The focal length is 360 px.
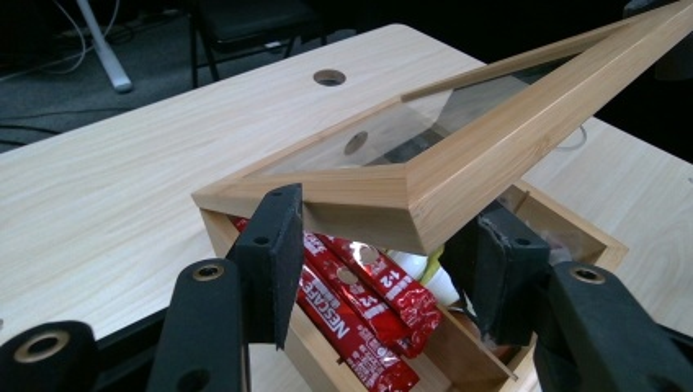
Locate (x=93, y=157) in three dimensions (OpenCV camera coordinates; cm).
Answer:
(-28.2, -4.3, 39.2)

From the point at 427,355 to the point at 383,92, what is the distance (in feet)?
1.231

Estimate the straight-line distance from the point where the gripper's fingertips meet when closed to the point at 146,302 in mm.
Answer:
257

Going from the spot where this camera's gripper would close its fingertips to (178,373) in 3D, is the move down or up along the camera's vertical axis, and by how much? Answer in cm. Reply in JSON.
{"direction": "down", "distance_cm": 1.6}

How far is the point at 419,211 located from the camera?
0.231ft

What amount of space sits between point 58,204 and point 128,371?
0.377m

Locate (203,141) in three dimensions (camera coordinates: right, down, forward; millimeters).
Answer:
(-171, -66, 423)

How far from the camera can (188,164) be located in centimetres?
39.5

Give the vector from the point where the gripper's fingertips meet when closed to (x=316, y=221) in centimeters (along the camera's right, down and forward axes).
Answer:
(-1.9, 0.0, -0.3)

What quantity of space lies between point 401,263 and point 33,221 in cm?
34.2

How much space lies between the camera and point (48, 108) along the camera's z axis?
4.754 feet

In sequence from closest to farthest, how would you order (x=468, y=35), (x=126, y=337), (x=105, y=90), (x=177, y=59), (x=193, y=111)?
1. (x=126, y=337)
2. (x=193, y=111)
3. (x=468, y=35)
4. (x=105, y=90)
5. (x=177, y=59)

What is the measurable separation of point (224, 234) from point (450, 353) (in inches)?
6.82

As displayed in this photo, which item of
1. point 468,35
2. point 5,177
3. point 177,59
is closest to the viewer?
point 5,177

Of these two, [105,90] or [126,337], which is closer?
[126,337]

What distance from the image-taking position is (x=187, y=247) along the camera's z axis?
1.061 feet

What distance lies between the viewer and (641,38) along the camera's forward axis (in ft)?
0.472

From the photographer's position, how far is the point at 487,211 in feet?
0.258

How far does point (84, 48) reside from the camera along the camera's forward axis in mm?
1644

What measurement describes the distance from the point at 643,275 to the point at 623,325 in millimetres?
381

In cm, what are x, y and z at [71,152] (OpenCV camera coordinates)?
(-30.9, -4.9, 39.5)

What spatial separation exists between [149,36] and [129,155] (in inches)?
75.88

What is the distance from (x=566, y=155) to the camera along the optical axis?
45.0cm

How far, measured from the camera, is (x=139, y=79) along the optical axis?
1.640 m

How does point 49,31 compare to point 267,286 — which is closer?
point 267,286

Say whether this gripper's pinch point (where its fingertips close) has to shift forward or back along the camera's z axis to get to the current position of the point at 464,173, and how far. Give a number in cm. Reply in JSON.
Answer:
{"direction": "back", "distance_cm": 3.8}

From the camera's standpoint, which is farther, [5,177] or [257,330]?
[5,177]
